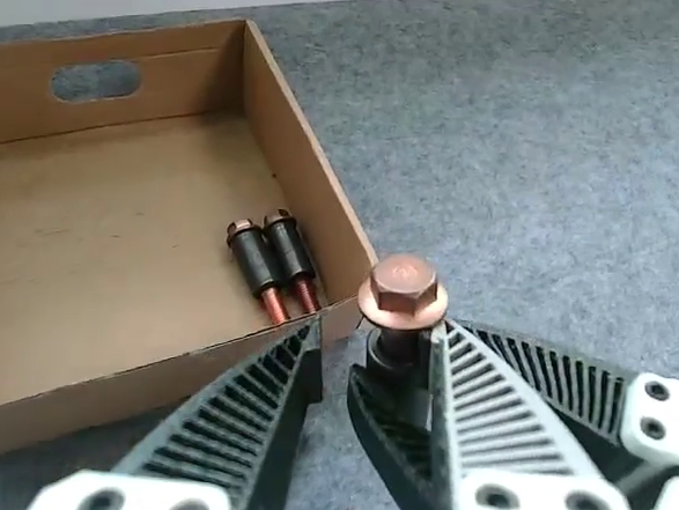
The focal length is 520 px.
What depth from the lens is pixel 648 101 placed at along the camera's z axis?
0.44 metres

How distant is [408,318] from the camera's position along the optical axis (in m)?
0.12

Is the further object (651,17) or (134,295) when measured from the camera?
(651,17)

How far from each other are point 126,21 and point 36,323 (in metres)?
0.27

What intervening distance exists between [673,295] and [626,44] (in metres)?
0.26

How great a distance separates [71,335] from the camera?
260 mm

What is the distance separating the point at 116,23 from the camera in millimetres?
409

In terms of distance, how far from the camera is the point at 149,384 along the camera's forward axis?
0.22 meters

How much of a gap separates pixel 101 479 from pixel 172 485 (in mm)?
10

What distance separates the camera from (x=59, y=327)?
261 mm

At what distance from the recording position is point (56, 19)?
39.3cm

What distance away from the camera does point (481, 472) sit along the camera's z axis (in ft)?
0.25

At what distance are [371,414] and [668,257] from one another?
1.063 feet

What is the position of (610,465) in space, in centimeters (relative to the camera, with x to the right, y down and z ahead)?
(5.6, 4.4, 11.0)

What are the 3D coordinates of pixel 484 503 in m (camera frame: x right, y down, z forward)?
(0.020, 0.034, 0.072)

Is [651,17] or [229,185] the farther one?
[651,17]

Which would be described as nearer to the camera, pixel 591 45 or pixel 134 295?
pixel 134 295
